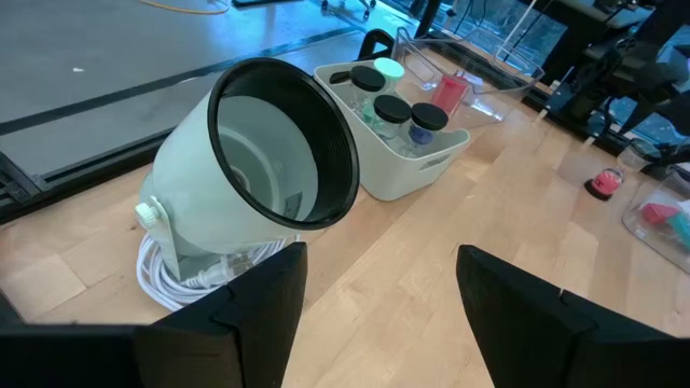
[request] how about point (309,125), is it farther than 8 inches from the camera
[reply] Yes.
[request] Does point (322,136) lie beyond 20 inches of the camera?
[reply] No.
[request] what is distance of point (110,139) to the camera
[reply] Roughly 56.9 inches.
